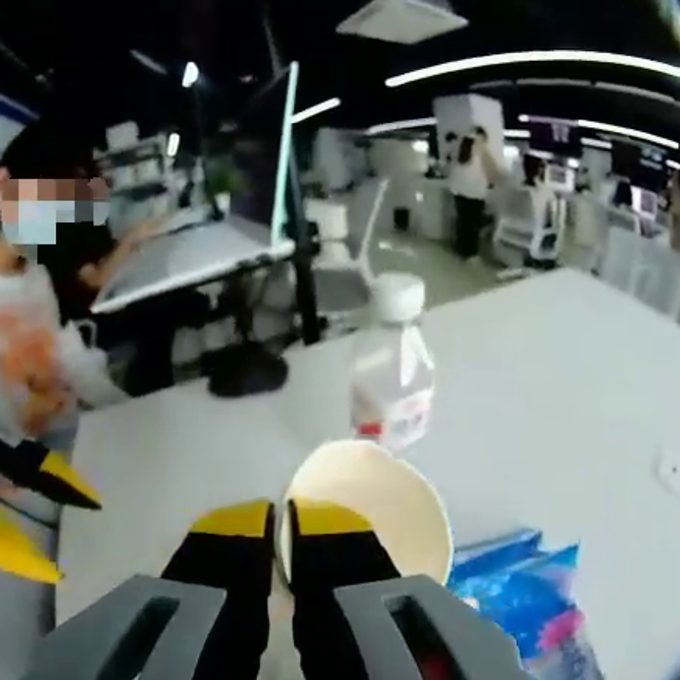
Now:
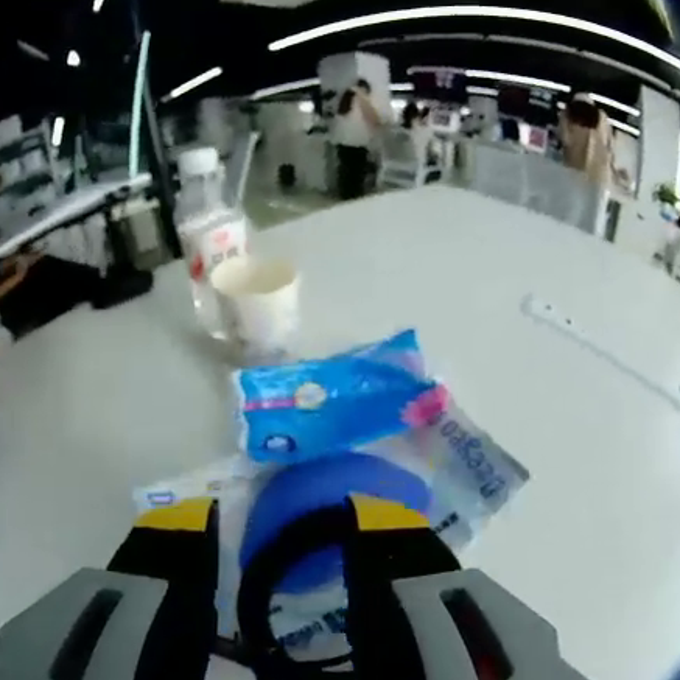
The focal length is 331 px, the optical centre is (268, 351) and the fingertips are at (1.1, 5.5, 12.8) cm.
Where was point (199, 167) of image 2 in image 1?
[401, 312]
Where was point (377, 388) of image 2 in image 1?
[525, 605]
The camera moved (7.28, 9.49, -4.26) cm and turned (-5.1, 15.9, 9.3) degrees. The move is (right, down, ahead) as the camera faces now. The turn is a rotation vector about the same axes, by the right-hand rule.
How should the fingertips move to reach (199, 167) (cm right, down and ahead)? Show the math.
In image 1: (401, 312)
Lens distortion: too large to triangulate
Estimated depth ~ 22.3 cm
Right of the camera ~ -5.3 cm
Down from the camera ~ -14.2 cm
Offset = (right, down, depth) - fingertips = (-5.3, -14.2, 22.3) - (1.1, 5.5, 12.8) = (-6.4, -19.7, 9.5) cm
Would the fingertips close on that exact spot? no
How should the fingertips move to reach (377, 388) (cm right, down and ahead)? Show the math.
In image 1: (525, 605)
Lens distortion: too large to triangulate
Estimated depth ~ 20.4 cm
Right of the camera ~ 7.0 cm
Down from the camera ~ 2.4 cm
Offset = (right, down, depth) - fingertips = (7.0, 2.4, 20.4) - (1.1, 5.5, 12.8) = (5.9, -3.1, 7.6) cm
Would the fingertips close on that exact spot? no
